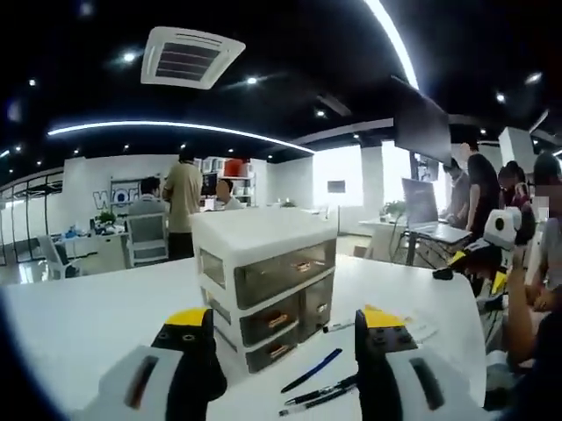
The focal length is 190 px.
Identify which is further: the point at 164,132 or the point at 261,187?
the point at 261,187

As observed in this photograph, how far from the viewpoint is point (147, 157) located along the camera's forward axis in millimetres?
3562

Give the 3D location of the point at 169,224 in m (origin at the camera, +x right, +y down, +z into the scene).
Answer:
(-1.110, 0.016, 1.545)

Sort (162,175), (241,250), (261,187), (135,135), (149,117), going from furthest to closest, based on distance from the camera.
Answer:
(261,187)
(162,175)
(135,135)
(149,117)
(241,250)

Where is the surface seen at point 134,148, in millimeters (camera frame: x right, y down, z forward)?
(-3712, -1856, 3208)

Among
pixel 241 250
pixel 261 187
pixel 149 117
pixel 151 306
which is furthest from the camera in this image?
pixel 261 187

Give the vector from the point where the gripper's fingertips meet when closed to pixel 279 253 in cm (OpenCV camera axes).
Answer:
(-0.3, -1.2, 11.1)

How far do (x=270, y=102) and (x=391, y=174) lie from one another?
328.7 centimetres

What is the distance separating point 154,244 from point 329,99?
3.515m

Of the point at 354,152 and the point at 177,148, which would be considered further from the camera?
the point at 354,152

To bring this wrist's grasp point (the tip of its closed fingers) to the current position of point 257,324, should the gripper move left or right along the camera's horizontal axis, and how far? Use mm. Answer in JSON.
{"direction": "left", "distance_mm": 33}

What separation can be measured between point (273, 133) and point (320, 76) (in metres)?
2.408

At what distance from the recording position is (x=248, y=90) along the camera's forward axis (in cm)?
243.5

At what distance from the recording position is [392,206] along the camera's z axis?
2806 millimetres

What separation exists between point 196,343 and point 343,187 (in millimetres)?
5107

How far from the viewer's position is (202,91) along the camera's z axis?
218.7cm

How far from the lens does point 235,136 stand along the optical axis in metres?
4.296

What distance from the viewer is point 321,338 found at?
12.39 inches

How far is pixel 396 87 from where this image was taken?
515mm

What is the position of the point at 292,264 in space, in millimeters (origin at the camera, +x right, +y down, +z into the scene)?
(12, 58, 256)

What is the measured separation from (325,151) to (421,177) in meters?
3.937

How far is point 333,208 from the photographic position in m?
5.040

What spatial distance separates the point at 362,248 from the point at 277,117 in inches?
123.51

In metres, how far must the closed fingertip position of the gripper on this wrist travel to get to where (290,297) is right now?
0.149

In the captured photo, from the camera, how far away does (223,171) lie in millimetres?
4961

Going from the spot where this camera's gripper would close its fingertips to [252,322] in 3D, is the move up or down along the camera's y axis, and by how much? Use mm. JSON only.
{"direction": "down", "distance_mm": 78}

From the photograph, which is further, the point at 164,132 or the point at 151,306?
the point at 164,132
